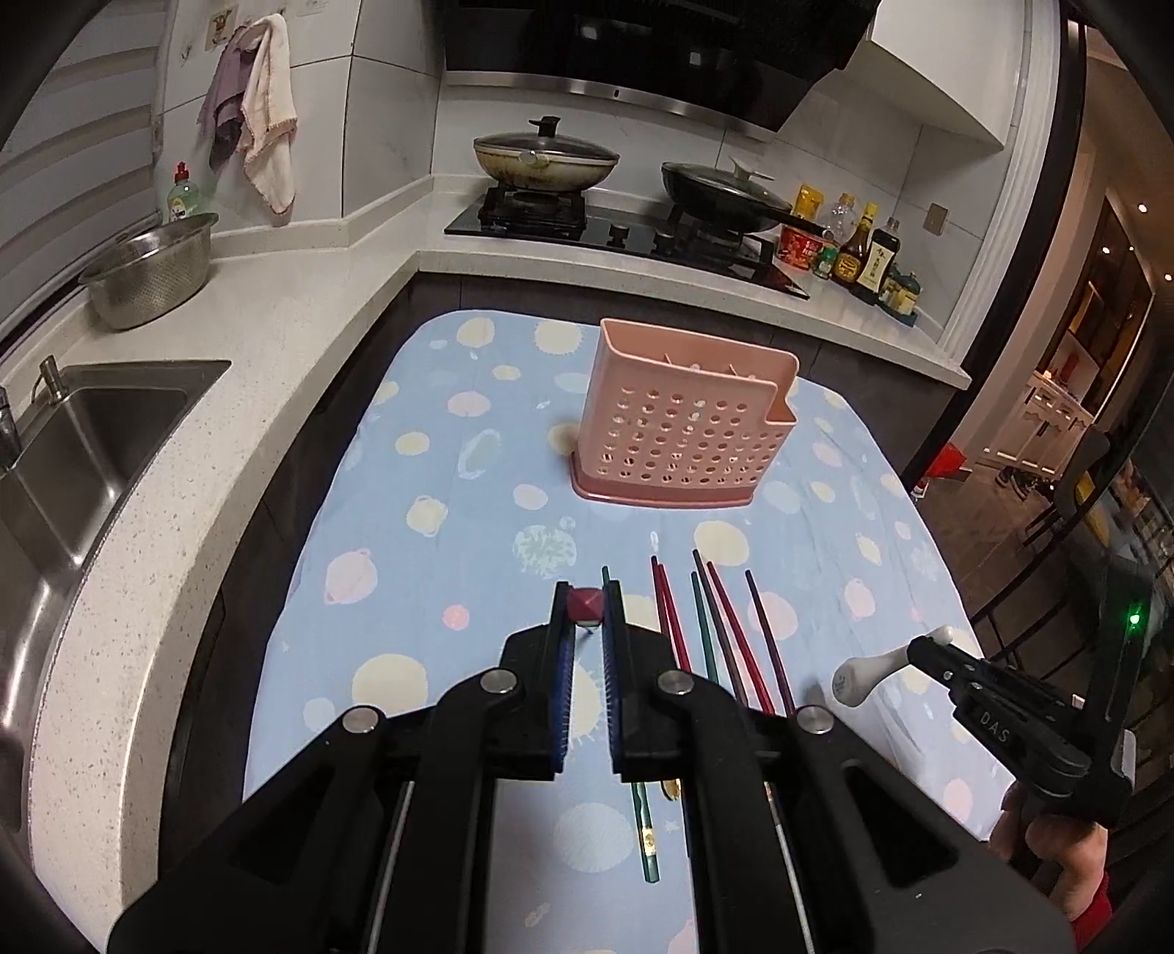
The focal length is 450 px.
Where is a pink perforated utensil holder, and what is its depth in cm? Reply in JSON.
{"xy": [683, 433], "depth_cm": 35.8}
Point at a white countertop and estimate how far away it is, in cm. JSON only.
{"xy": [293, 309], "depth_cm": 45.6}
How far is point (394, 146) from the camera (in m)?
0.708
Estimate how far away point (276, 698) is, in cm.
21.9
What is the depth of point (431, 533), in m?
0.341
